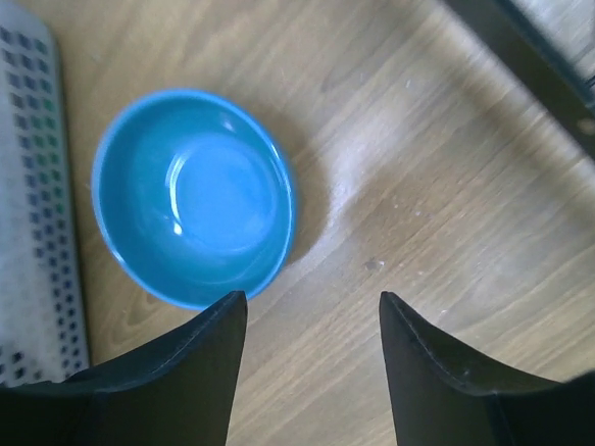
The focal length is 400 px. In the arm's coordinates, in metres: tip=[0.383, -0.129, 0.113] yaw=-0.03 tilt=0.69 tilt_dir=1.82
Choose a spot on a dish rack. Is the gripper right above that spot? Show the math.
Dish rack: pixel (44, 347)
Spot straight below the gripper: (355, 247)
Offset right in the picture ~ -0.183 m
Offset up in the picture ~ -0.059 m
Picture right, in the arm's axes = (cos(yaw), sin(yaw)) = (cos(-0.03), sin(-0.03)) = (1.000, -0.030)
Picture up, in the arm's axes = (-sin(yaw), cos(yaw)) = (0.030, 1.000)
Move = offset right * picture right + offset up * picture up = -0.183 * (1.000, -0.030) + (-0.059) * (0.030, 1.000) = (-0.185, -0.054) m
New position = tip + move = (0.383, -0.129) + (-0.185, -0.054) = (0.198, -0.183) m
Distance to move = sqrt((-0.185)**2 + (-0.054)**2) = 0.193 m
Lined up (within 0.02 m)? 0.193 >= 0.02, so no
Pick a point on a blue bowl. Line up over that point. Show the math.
Blue bowl: pixel (194, 189)
Spot straight below the gripper: (355, 247)
Offset right in the picture ~ -0.100 m
Offset up in the picture ~ 0.034 m
Picture right, in the arm's axes = (cos(yaw), sin(yaw)) = (cos(-0.03), sin(-0.03)) = (1.000, -0.030)
Picture up, in the arm's axes = (-sin(yaw), cos(yaw)) = (0.030, 1.000)
Move = offset right * picture right + offset up * picture up = -0.100 * (1.000, -0.030) + 0.034 * (0.030, 1.000) = (-0.099, 0.037) m
New position = tip + move = (0.383, -0.129) + (-0.099, 0.037) = (0.284, -0.092) m
Distance to move = sqrt((-0.099)**2 + 0.037**2) = 0.106 m
Lined up already (within 0.02 m)? 0.106 >= 0.02, so no
